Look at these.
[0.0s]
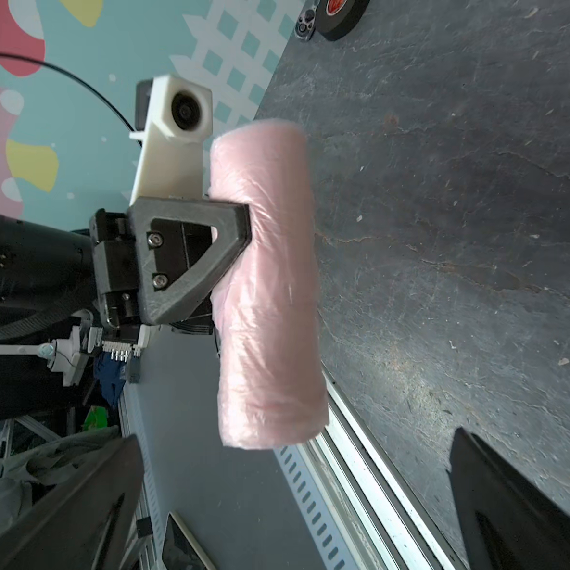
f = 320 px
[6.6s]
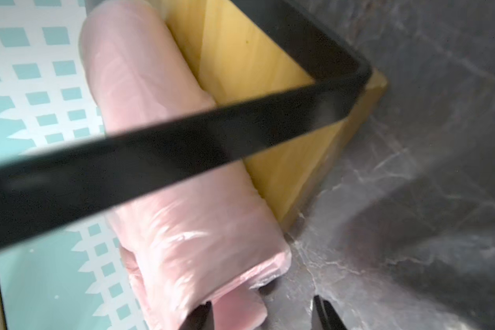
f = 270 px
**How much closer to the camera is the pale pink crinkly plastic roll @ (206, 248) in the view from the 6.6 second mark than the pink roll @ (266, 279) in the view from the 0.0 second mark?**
4.7 cm

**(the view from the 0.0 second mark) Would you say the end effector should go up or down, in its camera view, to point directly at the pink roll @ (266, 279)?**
up

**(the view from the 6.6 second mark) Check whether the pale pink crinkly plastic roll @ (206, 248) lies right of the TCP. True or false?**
false

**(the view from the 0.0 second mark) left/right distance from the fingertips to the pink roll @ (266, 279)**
left: 1.2 cm

